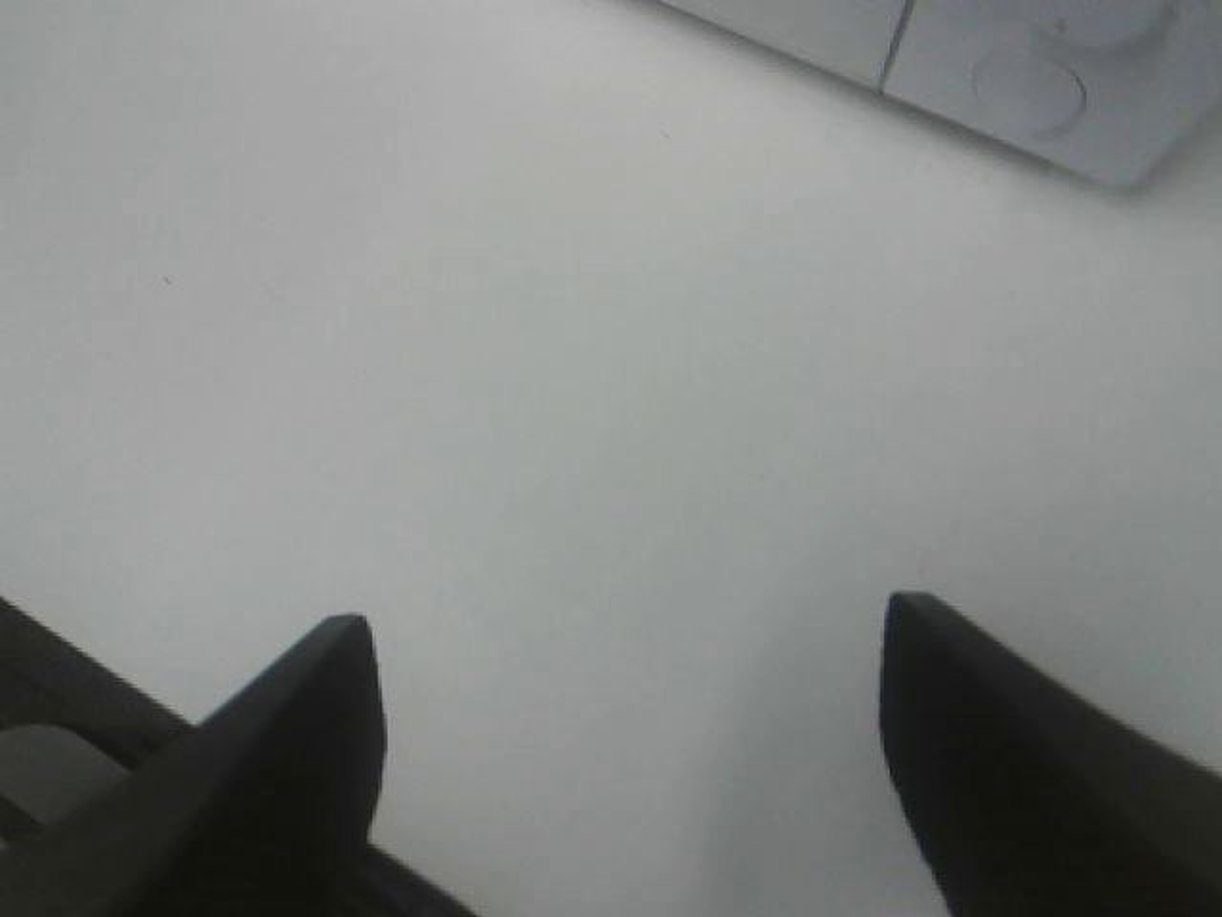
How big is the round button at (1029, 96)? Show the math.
Actual size: about 3.6 cm
Endpoints: (974, 72), (1079, 118)
Apparent size = sqrt((1079 - 974)^2 + (118 - 72)^2) = 115 px
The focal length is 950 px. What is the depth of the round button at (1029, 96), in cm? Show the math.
Distance from the camera = focal length * actual size / apparent size = 950 * 3.6 / 115 = 29.7 cm
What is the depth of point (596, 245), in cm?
35.8
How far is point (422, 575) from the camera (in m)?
0.324
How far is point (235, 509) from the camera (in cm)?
33.5
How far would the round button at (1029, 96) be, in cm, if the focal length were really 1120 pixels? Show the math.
Distance from the camera = focal length * actual size / apparent size = 1120 * 3.6 / 115 = 35.1 cm
